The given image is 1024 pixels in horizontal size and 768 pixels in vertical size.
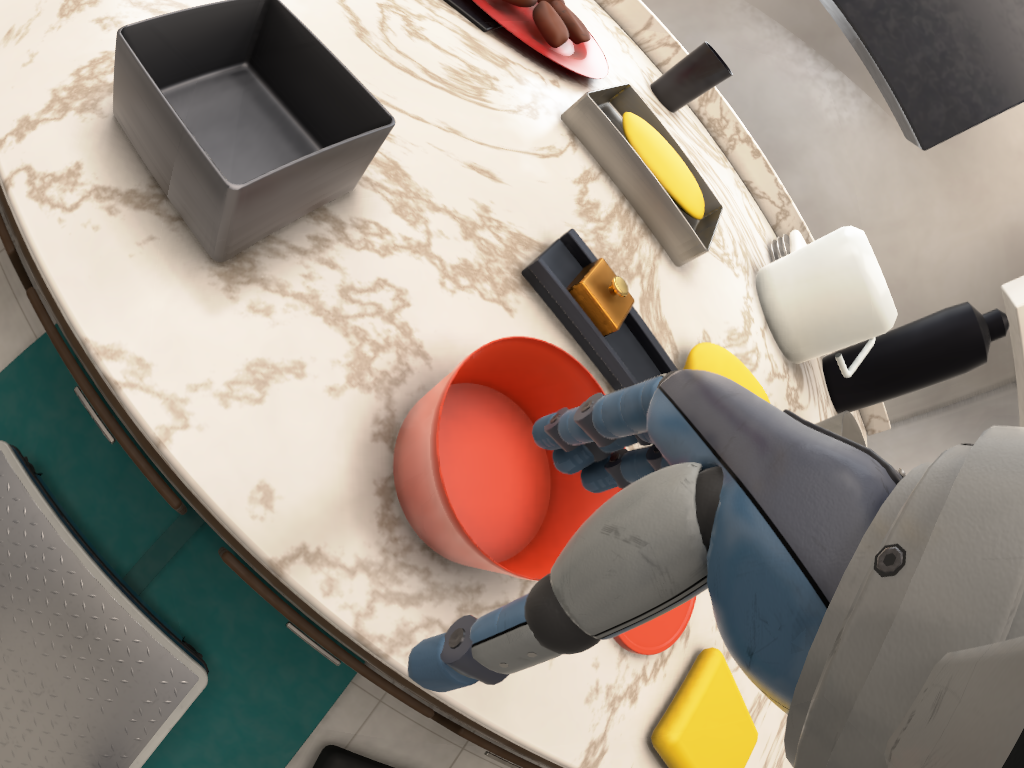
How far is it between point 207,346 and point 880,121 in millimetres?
2167

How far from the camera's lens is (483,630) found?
0.095 metres

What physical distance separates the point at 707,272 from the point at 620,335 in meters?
0.346

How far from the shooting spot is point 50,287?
167mm

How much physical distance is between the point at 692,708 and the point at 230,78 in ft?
2.240

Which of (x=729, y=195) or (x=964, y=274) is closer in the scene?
(x=729, y=195)

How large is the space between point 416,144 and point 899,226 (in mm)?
2084

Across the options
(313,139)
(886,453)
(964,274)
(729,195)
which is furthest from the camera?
(886,453)

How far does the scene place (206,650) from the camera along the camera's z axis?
723 millimetres

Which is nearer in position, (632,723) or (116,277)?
(116,277)

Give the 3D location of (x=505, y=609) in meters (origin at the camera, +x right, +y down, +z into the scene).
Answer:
(-0.001, 0.051, 0.095)

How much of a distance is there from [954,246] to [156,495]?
286.4cm

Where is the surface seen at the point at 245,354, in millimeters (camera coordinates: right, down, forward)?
(-155, -17, 238)

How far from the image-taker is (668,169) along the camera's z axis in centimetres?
58.1

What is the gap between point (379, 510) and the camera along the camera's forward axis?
0.861 ft

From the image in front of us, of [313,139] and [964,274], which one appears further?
[964,274]

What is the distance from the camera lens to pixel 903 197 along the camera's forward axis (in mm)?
1327

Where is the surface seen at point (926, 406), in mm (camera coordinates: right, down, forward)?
(2208, 120, 1758)

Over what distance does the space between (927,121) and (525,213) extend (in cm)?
127.5

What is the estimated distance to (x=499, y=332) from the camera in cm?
36.5

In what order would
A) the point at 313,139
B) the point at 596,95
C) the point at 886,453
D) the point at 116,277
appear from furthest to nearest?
the point at 886,453 → the point at 596,95 → the point at 313,139 → the point at 116,277

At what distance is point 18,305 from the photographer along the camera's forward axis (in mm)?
628

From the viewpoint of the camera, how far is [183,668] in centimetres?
56.4
